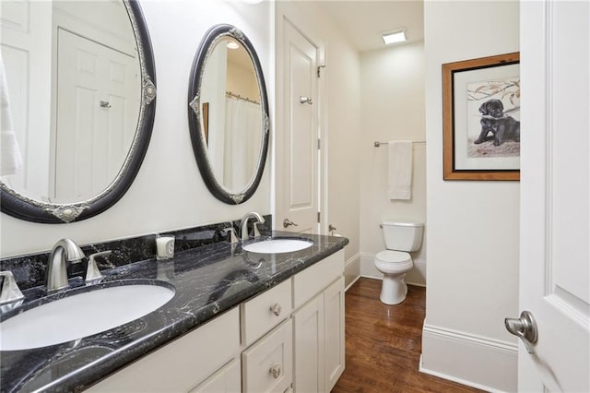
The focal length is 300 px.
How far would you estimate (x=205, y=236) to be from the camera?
147 cm

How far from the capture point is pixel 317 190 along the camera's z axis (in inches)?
101

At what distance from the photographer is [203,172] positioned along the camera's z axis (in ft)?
4.87

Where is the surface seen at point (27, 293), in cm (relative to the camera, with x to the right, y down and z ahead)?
(-74, 27, 83)

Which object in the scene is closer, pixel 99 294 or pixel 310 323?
pixel 99 294

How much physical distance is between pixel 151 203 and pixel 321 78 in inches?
75.4

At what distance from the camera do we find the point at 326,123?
2.69 m

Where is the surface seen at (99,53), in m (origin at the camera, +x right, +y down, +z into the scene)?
(-0.70, -0.51, 1.06)

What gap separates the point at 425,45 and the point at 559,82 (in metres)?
1.65

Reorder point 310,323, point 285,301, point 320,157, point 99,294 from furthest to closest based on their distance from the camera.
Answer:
point 320,157 > point 310,323 > point 285,301 > point 99,294

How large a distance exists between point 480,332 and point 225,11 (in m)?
2.35

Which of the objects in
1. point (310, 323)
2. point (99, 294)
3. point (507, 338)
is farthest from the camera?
point (507, 338)

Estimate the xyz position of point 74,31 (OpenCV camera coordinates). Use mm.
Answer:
(-731, -545, 989)

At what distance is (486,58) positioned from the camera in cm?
175

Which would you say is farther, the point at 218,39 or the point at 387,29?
the point at 387,29

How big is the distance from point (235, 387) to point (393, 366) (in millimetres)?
1418

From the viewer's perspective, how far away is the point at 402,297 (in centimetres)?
294

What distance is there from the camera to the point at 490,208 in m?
1.74

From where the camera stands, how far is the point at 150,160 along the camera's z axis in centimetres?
124

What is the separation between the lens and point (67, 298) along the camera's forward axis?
2.70 feet

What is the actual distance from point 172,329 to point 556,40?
931 mm

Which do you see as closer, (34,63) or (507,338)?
(34,63)

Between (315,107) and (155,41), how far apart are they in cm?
149
